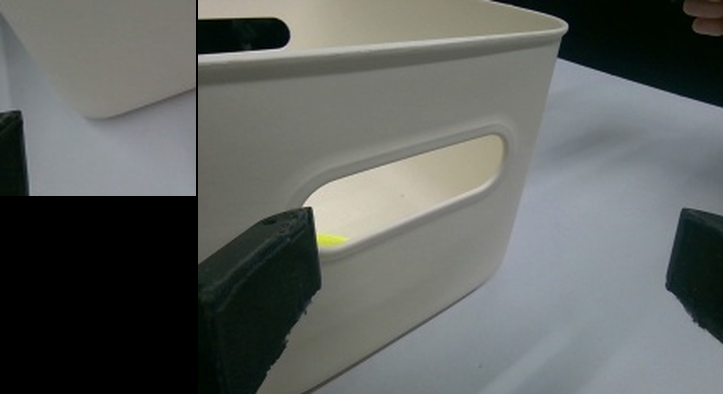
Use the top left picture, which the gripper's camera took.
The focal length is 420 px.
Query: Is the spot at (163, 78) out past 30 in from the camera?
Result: no
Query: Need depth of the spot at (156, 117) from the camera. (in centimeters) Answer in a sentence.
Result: Looking through the camera, the spot at (156, 117) is about 29.2 cm away.
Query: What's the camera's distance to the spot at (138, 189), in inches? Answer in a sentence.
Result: The spot at (138, 189) lies at roughly 10.4 in from the camera.
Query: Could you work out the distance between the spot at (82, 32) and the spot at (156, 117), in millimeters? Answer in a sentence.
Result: The distance separating the spot at (82, 32) and the spot at (156, 117) is roughly 94 mm.
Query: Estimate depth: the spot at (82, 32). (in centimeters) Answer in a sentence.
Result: The z-distance from the camera to the spot at (82, 32) is 22.6 cm.
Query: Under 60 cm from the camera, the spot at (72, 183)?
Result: yes
